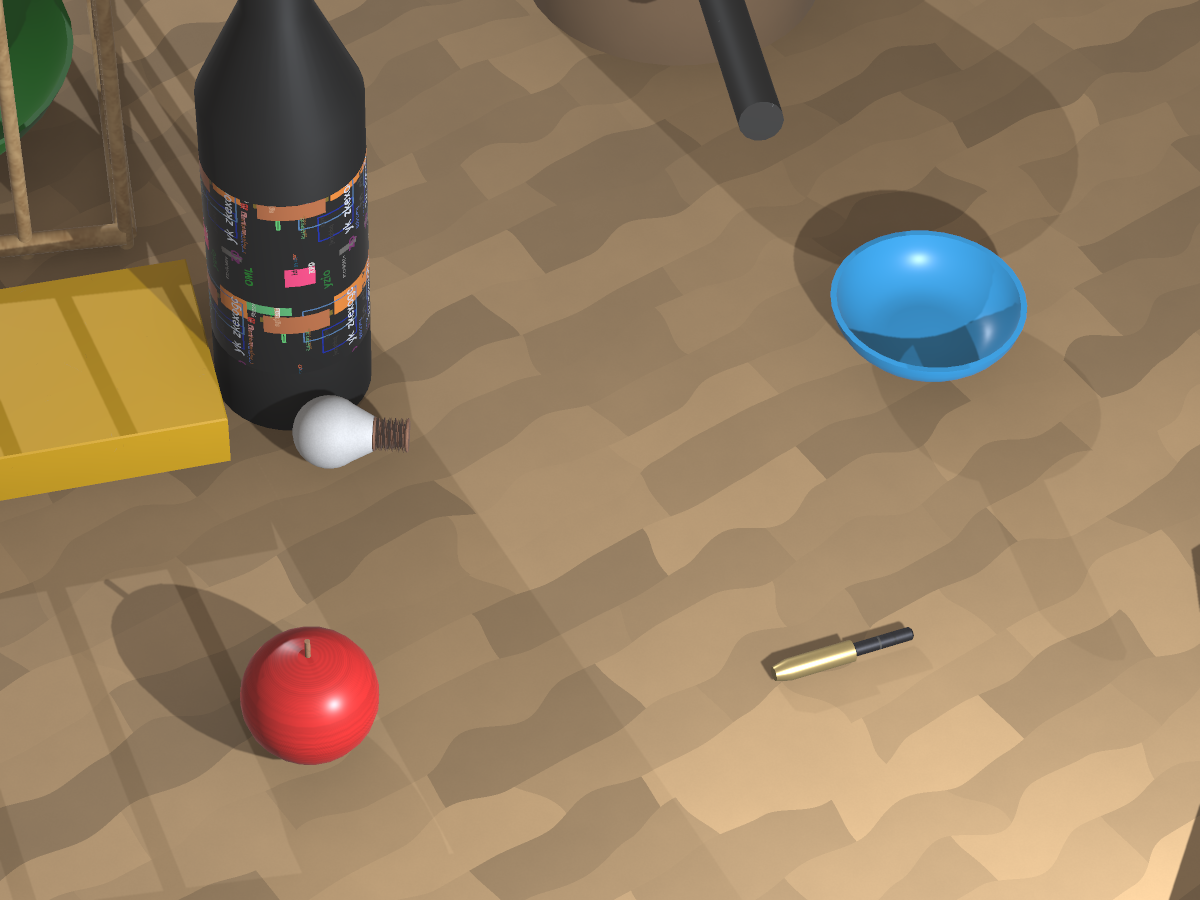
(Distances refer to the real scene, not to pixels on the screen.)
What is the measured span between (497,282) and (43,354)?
0.232 meters

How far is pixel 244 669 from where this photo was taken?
5.115 feet

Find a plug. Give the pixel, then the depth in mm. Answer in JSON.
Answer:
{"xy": [835, 655], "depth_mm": 1563}

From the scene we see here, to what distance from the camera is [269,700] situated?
1.489m

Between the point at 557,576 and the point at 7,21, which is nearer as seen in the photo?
the point at 557,576

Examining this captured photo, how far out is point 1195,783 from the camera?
1.534 meters

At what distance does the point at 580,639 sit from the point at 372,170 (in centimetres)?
32.3

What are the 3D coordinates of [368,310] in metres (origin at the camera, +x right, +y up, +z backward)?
(-0.110, 0.066, -1.640)

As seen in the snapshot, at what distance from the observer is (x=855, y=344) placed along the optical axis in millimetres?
1670

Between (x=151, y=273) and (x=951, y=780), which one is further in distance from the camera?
(x=151, y=273)

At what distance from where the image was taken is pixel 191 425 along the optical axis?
63.61 inches

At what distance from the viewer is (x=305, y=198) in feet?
5.061

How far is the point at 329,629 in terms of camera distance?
151.7 centimetres

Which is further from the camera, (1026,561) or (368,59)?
(368,59)

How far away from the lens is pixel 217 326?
162.9cm

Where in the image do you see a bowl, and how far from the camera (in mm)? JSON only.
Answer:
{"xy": [928, 305], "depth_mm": 1719}

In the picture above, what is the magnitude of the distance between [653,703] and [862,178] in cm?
36.1

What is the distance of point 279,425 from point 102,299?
10.7cm

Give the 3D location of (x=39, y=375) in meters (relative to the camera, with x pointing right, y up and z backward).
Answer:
(-0.265, 0.035, -1.633)
